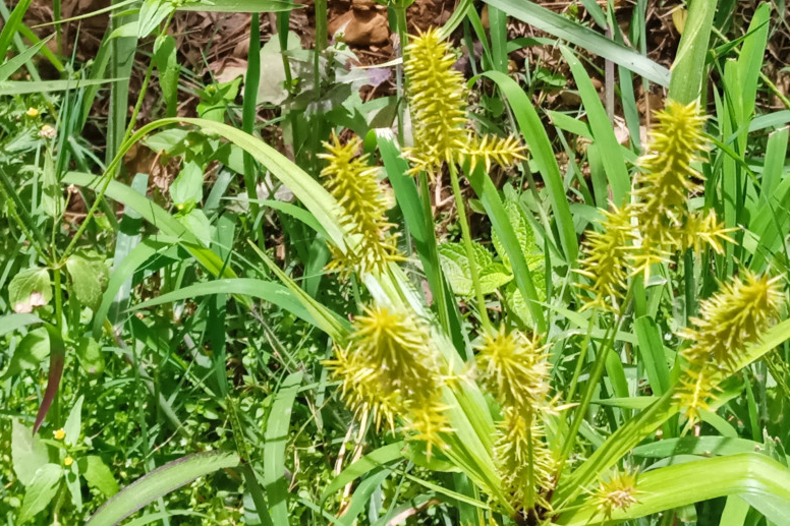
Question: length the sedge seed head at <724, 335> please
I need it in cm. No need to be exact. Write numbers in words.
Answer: Four centimetres

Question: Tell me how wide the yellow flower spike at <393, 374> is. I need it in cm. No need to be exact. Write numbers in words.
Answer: Three centimetres

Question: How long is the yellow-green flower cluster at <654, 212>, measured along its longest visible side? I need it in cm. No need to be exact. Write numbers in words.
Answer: Six centimetres

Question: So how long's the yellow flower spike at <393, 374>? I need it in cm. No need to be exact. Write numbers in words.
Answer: Four centimetres

